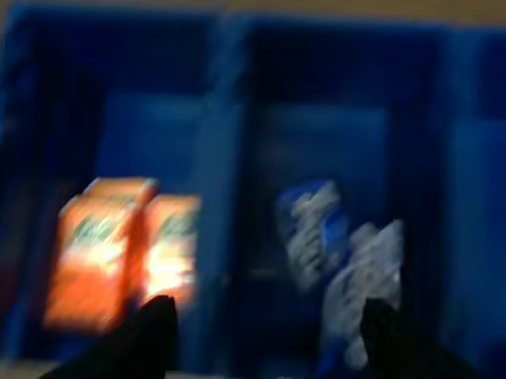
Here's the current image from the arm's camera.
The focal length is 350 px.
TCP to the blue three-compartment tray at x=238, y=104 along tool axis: 7 cm.
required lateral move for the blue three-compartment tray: Left.
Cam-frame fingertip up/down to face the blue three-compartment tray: Up.
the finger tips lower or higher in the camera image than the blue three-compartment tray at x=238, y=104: Lower.
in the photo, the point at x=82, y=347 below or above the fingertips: Below.
